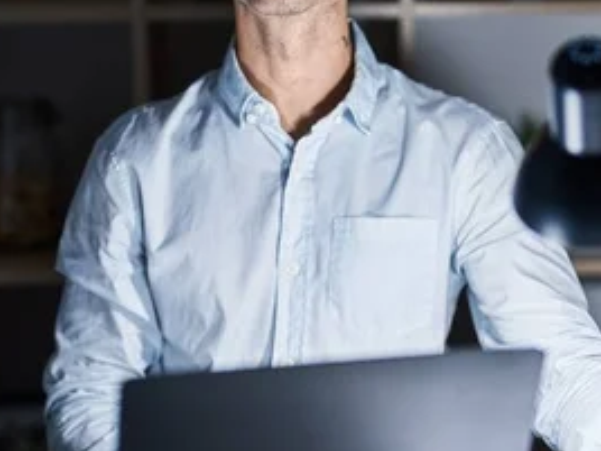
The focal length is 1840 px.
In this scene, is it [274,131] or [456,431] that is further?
[274,131]

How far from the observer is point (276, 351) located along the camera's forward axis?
245 centimetres

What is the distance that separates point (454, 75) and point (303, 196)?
0.86m

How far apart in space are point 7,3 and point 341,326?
880 mm

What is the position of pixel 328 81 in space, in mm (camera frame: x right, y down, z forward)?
(39, -198, 2530)

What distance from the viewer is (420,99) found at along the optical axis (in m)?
2.59

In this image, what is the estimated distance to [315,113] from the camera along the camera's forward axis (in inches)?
99.8

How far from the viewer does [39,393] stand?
3296 millimetres

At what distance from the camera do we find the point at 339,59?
2534 millimetres

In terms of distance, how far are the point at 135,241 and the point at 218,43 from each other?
83 centimetres

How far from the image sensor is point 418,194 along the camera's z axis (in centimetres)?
250

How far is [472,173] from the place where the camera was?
2521mm

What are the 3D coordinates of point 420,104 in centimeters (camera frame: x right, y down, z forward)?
(17, -17, 258)

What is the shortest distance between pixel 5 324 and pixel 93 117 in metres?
0.41

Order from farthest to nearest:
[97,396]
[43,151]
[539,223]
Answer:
[43,151] > [97,396] > [539,223]

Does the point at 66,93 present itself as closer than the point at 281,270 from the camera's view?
No

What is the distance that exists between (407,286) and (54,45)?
103 centimetres

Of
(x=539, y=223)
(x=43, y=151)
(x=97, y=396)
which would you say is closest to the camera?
(x=539, y=223)

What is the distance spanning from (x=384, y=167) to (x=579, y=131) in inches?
41.8

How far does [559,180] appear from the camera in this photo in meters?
1.48

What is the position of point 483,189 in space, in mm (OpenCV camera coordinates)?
(250, -49, 2510)

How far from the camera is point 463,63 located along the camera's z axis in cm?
325

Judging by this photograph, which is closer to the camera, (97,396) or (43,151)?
(97,396)
